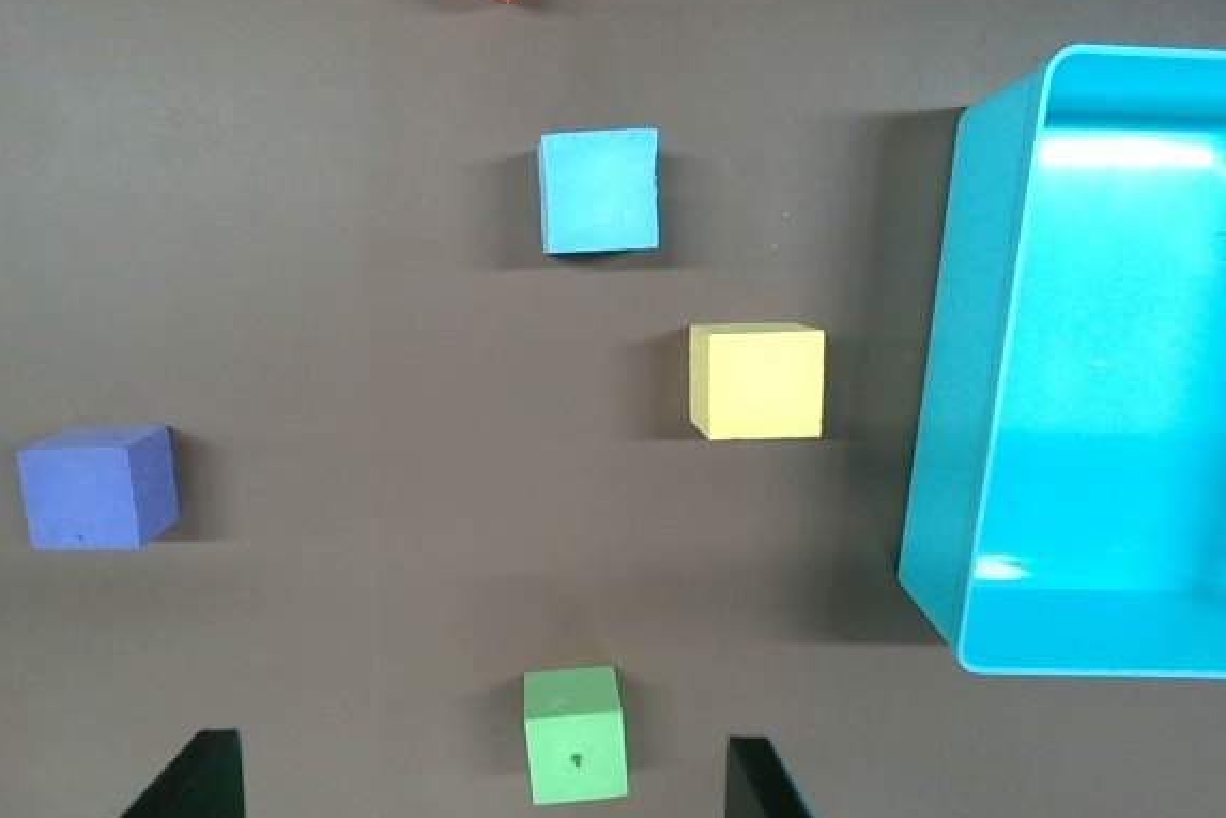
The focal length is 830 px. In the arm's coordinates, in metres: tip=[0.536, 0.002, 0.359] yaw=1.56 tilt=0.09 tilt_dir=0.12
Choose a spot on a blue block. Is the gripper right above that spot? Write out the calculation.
Blue block: pixel (97, 482)
Going straight down, the gripper lands at: (516, 431)
Offset right in the picture ~ -0.236 m
Offset up in the picture ~ -0.015 m
Picture right, in the arm's axes = (cos(yaw), sin(yaw)) = (cos(1.56), sin(1.56)) = (0.011, 1.000)
Picture up, in the arm's axes = (-sin(yaw), cos(yaw)) = (-1.000, 0.011)
Move = offset right * picture right + offset up * picture up = -0.236 * (0.011, 1.000) + (-0.015) * (-1.000, 0.011) = (0.012, -0.236) m
Target = tip + move = (0.536, 0.002) + (0.012, -0.236) = (0.548, -0.234) m
Length of the move = sqrt(0.012**2 + (-0.236)**2) = 0.236 m
Lined up (within 0.02 m)? 0.236 >= 0.02, so no
